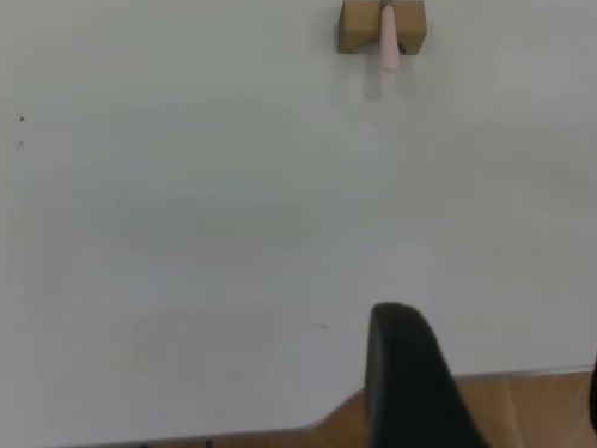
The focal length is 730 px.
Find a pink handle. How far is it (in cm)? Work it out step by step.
Position in the image: (390, 54)
Opposite edges: (390, 6), (390, 70)
Apparent size = 70 - 6 = 64 px
Actual size ≈ 4.4 cm
Distance = focal length × actual size / apparent size = 730 × 4.4 / 64 = 50.2 cm
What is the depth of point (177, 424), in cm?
43.7
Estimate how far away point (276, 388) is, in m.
0.45
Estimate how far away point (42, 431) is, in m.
0.44
